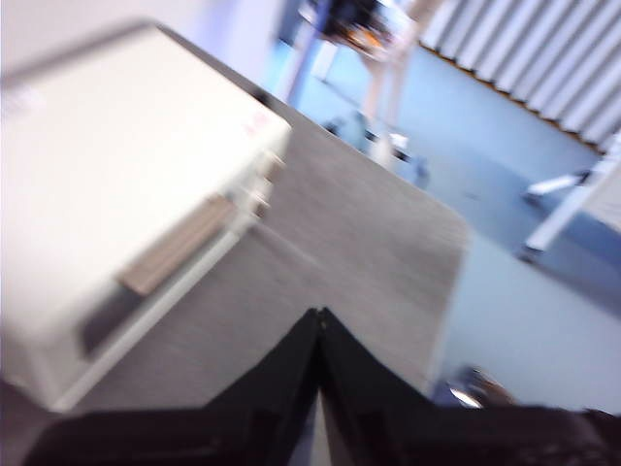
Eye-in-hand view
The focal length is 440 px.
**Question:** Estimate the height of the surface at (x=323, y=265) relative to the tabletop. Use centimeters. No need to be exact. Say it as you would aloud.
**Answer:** Zero centimetres

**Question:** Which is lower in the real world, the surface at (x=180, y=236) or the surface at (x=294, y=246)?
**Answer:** The surface at (x=294, y=246)

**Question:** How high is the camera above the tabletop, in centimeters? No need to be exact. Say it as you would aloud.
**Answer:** Fifty-four centimetres

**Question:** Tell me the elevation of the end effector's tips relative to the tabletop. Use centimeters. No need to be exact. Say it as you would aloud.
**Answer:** Forty-three centimetres

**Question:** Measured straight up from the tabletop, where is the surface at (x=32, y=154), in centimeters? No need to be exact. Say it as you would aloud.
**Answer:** Twenty-one centimetres

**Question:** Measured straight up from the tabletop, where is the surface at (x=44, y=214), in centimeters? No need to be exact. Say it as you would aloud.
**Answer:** Twenty centimetres

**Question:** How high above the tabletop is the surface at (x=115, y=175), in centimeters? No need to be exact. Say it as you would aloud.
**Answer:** Twenty centimetres

